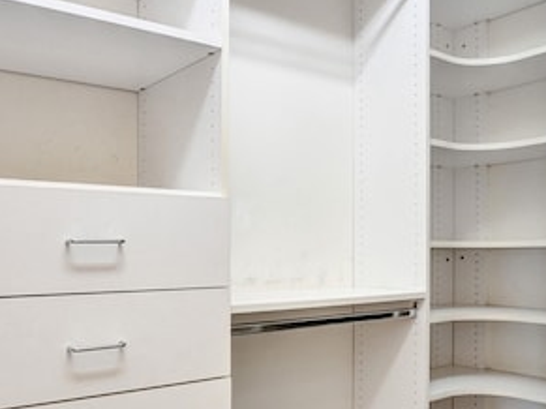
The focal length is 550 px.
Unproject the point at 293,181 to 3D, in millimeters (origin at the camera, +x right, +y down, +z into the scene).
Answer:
(62, -74, 1935)

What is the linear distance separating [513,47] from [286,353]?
1504mm

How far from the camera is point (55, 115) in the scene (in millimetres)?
1438

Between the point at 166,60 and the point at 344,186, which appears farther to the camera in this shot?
the point at 344,186

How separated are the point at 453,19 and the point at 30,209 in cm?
200

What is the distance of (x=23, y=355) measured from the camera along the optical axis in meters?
0.97

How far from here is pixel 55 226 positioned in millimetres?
1024

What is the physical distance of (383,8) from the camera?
2.04 meters

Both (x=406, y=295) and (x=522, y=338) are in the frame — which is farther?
(x=522, y=338)

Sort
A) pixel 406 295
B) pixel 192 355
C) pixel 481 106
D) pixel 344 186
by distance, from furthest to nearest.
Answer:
pixel 481 106 → pixel 344 186 → pixel 406 295 → pixel 192 355

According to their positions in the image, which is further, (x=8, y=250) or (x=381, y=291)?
(x=381, y=291)

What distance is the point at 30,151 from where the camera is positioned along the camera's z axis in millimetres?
1387

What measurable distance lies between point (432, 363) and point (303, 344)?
2.40 ft

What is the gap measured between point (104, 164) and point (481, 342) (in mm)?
1737

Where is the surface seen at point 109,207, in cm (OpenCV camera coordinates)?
(-33, 1, 110)

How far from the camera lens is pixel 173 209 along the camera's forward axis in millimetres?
1196

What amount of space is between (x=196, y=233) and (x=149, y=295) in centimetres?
18

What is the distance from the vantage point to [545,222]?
88.0 inches

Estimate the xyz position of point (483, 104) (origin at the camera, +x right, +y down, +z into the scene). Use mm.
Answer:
(844, -398, 2438)

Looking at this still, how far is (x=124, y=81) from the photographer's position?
1.53 metres

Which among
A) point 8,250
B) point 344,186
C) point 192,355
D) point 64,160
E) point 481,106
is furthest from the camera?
point 481,106

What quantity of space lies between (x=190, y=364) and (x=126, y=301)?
224mm

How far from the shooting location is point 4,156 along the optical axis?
1343 mm
